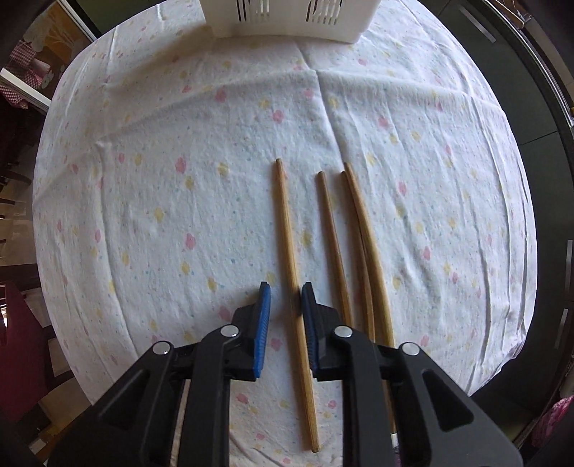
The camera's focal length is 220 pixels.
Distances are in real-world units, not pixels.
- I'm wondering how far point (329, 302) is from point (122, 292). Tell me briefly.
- 146 millimeters
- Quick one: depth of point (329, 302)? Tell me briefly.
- I'd estimate 131 millimeters.
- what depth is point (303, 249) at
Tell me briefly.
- It's 131 millimeters away.
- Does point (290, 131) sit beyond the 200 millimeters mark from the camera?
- no
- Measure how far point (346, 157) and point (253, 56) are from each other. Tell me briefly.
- Best guess: 113 millimeters.
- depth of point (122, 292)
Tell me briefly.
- Roughly 125 millimeters.
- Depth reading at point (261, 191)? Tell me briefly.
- Somewhere near 131 millimeters.
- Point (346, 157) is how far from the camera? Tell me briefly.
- The camera is 132 millimeters from point (346, 157).
